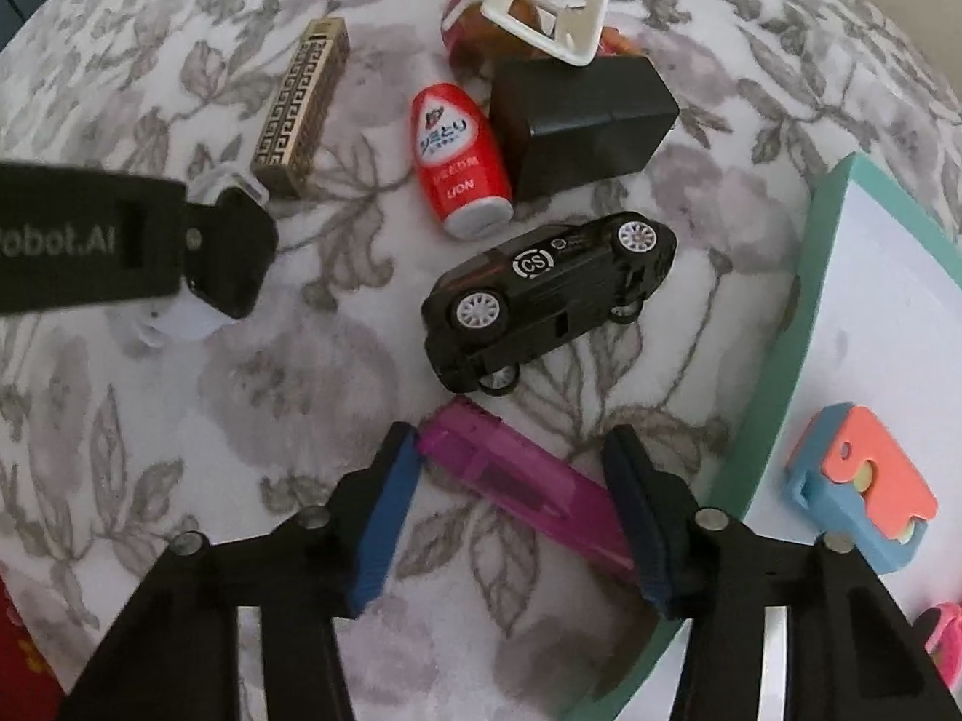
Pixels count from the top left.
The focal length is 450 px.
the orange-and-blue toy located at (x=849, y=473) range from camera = 101 millimeters
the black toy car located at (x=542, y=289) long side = 69 millimeters
